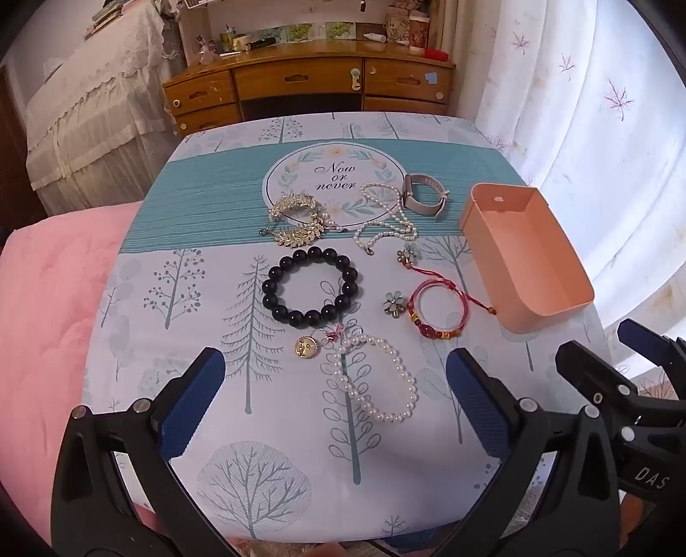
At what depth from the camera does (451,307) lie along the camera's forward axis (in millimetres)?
243

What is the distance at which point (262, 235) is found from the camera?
0.987 ft

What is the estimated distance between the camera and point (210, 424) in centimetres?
18.4

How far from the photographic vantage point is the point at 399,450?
0.173m

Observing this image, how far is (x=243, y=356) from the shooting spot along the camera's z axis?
0.220 meters

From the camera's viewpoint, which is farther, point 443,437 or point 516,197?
point 516,197

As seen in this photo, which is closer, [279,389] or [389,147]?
[279,389]

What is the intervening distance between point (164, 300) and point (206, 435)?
15.8 cm

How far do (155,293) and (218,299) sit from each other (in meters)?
0.092

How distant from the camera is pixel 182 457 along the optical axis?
163mm

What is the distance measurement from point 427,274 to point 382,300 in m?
0.059

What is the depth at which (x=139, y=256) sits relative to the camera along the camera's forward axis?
0.293 metres

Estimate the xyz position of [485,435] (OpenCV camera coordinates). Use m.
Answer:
(0.050, 0.056, 0.065)

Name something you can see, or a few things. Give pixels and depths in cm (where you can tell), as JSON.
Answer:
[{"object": "wooden desk", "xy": [309, 82], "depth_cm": 81.3}, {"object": "tree-print tablecloth", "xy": [193, 300], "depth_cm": 25.4}, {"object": "black bead bracelet", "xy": [315, 286]}, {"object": "pink blanket", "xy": [47, 309]}, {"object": "gold charm", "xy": [307, 346], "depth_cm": 22.3}, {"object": "red cord bracelet", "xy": [437, 312]}]

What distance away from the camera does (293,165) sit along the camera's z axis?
380mm

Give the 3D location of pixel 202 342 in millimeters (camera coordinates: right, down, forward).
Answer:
(-131, 71, 228)

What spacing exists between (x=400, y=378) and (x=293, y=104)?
1.045 m

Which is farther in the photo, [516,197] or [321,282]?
[516,197]
